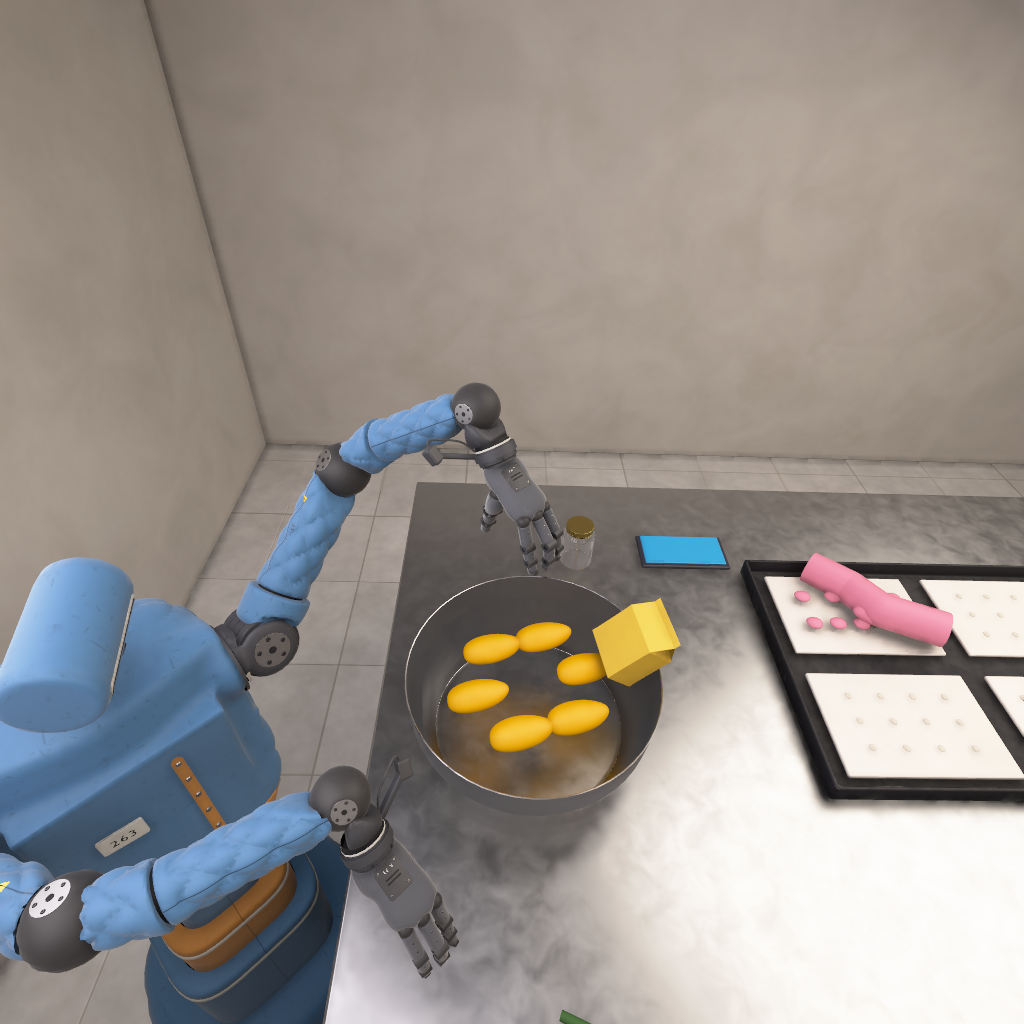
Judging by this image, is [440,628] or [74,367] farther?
[74,367]

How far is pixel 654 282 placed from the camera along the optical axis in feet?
9.745

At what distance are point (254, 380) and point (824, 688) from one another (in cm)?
302.8

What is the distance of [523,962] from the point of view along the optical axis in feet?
3.494

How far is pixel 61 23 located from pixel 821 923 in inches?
118.72

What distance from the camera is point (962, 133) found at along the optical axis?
2.566 m

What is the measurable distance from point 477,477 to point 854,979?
268.1 cm

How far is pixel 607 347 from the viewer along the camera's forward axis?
3.193 m

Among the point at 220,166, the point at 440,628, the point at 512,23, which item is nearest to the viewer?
the point at 440,628

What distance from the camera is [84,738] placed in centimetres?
83.2

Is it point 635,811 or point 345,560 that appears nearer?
point 635,811

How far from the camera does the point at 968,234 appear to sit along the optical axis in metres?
2.833

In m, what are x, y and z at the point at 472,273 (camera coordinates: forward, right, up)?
(2.936, -0.188, 1.138)

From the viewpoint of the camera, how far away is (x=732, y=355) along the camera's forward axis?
10.590 ft

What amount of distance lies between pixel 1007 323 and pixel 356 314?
10.788 ft

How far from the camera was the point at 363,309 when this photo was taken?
10.004 ft

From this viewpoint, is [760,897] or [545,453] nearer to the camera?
[760,897]

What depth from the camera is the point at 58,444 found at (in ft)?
6.145

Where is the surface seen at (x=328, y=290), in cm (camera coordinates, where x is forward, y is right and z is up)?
(298.5, -89.0, 107.4)

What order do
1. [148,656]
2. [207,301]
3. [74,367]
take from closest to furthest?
[148,656] → [74,367] → [207,301]

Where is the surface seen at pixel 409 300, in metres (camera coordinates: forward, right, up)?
(3.021, -0.503, 1.038)

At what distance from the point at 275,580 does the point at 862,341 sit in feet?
10.637

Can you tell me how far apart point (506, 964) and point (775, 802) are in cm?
63.0
